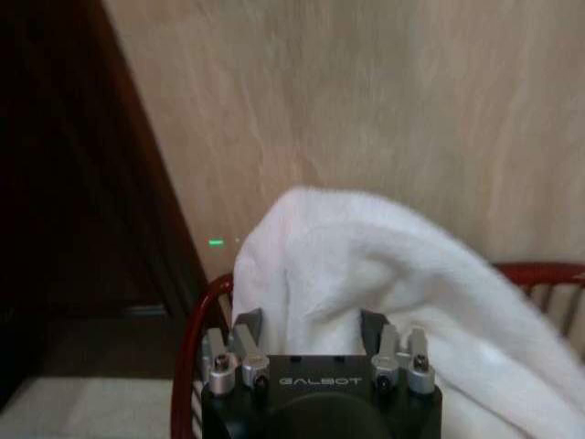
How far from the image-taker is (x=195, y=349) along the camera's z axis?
0.32 meters

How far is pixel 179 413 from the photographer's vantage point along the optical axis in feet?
0.89

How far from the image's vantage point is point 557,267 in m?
0.31

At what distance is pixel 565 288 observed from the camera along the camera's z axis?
0.33 meters

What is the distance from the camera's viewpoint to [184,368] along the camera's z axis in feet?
0.99
